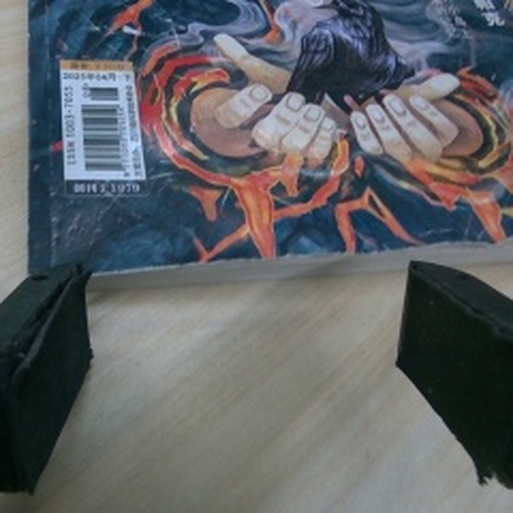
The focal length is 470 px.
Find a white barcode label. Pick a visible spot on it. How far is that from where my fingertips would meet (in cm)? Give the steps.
Where the fingertips would meet: pixel (249, 287), depth ≈ 11.4 cm
White barcode label: pixel (101, 116), depth ≈ 11.0 cm
Ahead = object depth − fingertip depth = 11.0 − 11.4 = -0.4 cm
Right of the fingertips ≈ -3.5 cm
Down from the fingertips ≈ -4.1 cm
Straight-line distance = √(ahead² + right² + down²) = √((-0.4)² + (-3.5)² + (-4.1)²) = 5.4 cm
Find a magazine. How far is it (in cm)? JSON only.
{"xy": [296, 135], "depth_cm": 12.5}
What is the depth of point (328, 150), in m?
0.133
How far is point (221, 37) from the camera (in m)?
0.136
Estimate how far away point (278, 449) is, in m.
0.105
